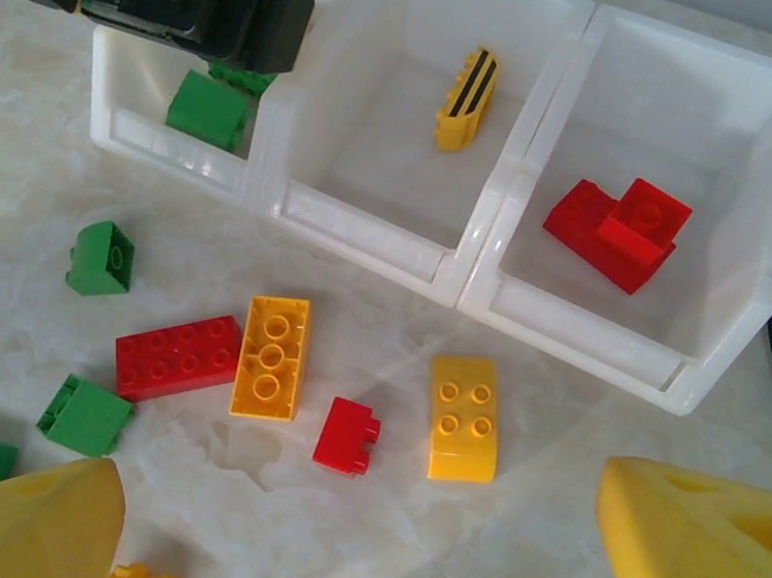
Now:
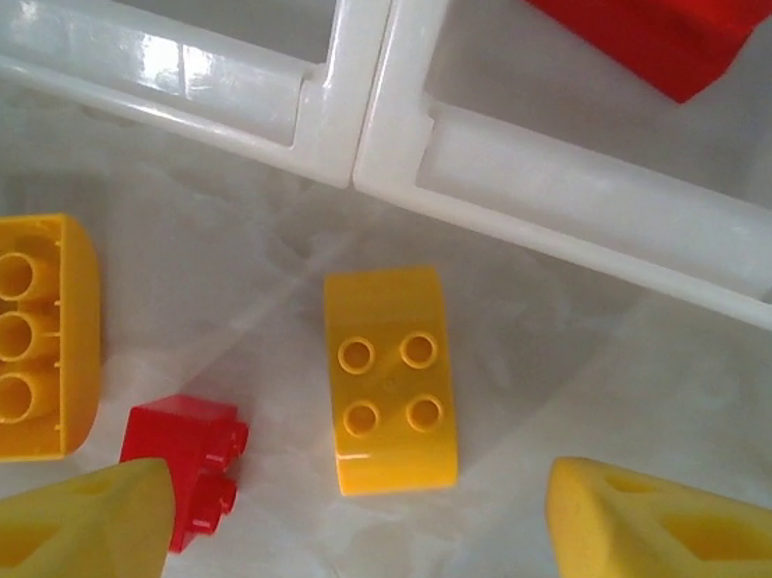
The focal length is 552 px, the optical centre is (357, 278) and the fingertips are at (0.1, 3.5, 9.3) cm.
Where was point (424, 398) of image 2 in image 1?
[482, 418]
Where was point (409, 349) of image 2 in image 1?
[476, 393]
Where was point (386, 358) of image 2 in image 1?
[463, 396]
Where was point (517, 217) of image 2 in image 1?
[539, 333]
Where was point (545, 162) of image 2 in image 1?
[555, 307]
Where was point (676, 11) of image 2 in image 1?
[620, 250]
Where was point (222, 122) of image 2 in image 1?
[397, 267]
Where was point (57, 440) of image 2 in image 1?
[288, 411]
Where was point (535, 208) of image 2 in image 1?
[549, 329]
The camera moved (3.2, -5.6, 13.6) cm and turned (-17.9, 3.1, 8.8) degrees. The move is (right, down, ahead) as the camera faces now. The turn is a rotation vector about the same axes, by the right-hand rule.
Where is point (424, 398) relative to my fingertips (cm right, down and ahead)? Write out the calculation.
In image 1: (482, 418)
Lens distortion: small
Corrected for the turn = (482, 418) rotated by (17.9, -3.1, -8.8) degrees = (454, 225)
Disparity in y = 225 − 398 = -173 px
Pixels from centre = 225 − 278 = -53 px
Depth = (focal length × move down − pixels from centre × move ahead) ÷ disparity = (552 × (-5.6) − (-53) × 13.6) ÷ (-173) = (-3091.2 − (-720.8)) ÷ (-173) = -2370.4 ÷ (-173) = 13.7 cm
Right of the camera = (x − centre x) × depth ÷ focal length = (424 − 357) × 13.7 ÷ 552 = 1.7 cm
Down from the camera = (y − centre y) × depth ÷ focal length = (398 − 278) × 13.7 ÷ 552 = 3.0 cm
From the fingertips = (right, down, depth) − fingertips = (1.7, 3.0, 13.7) − (0.1, 3.5, 9.3) = (1.6, -0.5, 4.4) cm
Between the fingers? no
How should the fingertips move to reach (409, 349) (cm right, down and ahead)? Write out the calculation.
In image 1: (476, 393)
Lens distortion: small
Corrected for the turn = (476, 393) rotated by (17.9, -3.1, -8.8) degrees = (447, 202)
Disparity in y = 202 − 349 = -147 px
Pixels from centre = 202 − 278 = -76 px
Depth = (focal length × move down − pixels from centre × move ahead) ÷ disparity = (552 × (-5.6) − (-76) × 13.6) ÷ (-147) = (-3091.2 − (-1033.6)) ÷ (-147) = -2057.6 ÷ (-147) = 14.0 cm
Right of the camera = (x − centre x) × depth ÷ focal length = (409 − 357) × 14.0 ÷ 552 = 1.3 cm
Down from the camera = (y − centre y) × depth ÷ focal length = (349 − 278) × 14.0 ÷ 552 = 1.8 cm
From the fingertips = (right, down, depth) − fingertips = (1.3, 1.8, 14.0) − (0.1, 3.5, 9.3) = (1.2, -1.7, 4.7) cm
Between the fingers? no
